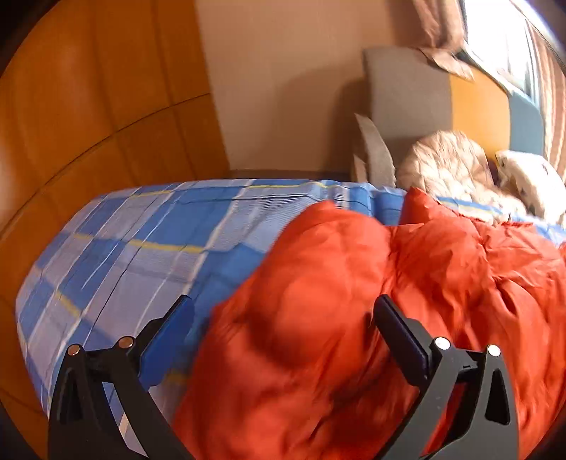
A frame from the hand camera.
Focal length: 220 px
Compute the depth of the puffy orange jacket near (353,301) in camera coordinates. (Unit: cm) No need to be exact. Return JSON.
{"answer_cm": 11}
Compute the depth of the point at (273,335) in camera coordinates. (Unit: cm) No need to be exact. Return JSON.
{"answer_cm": 10}
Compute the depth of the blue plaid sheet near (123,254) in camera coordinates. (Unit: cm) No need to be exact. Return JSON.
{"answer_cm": 29}
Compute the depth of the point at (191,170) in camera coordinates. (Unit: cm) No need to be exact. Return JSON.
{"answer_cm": 115}
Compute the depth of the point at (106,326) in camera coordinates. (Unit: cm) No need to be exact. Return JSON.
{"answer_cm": 19}
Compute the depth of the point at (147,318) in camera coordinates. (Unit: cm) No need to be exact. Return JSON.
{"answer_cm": 20}
